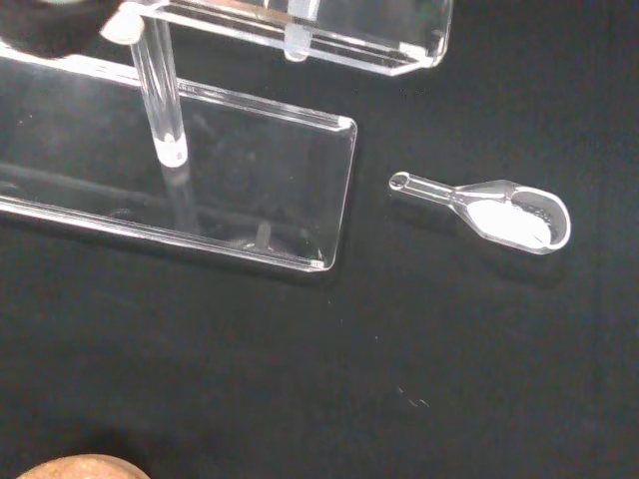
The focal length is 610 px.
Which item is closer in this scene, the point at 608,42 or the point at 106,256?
the point at 106,256

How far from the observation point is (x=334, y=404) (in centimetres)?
31.6

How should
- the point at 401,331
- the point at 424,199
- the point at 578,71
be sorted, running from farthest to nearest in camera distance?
the point at 578,71
the point at 424,199
the point at 401,331

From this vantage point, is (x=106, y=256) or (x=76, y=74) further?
(x=76, y=74)

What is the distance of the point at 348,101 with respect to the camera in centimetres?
37.4

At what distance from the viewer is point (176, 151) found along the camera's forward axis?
1.066 ft

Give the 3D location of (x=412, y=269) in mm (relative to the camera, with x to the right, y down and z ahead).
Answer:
(51, 17, 345)

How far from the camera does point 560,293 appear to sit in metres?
0.354

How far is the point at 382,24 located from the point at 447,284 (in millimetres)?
203

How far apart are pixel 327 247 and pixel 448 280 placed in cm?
7.1

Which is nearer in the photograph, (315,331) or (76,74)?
(315,331)

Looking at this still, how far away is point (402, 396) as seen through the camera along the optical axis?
32.2 cm

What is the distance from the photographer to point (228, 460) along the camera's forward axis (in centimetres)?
30.0

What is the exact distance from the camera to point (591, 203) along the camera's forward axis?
14.80 inches

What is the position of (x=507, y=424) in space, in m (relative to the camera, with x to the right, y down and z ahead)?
(0.098, 0.098, 0.326)

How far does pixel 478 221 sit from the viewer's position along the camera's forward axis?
1.159ft

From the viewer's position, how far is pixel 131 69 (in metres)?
0.357

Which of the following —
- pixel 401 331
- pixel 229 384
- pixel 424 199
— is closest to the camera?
pixel 229 384

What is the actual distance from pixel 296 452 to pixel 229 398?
0.043 m

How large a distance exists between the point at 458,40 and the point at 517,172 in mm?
97

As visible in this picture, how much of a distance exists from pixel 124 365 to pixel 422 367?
155 millimetres

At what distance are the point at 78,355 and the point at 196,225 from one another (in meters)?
0.089

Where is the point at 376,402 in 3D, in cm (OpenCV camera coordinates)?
(2.9, 8.5, 31.9)
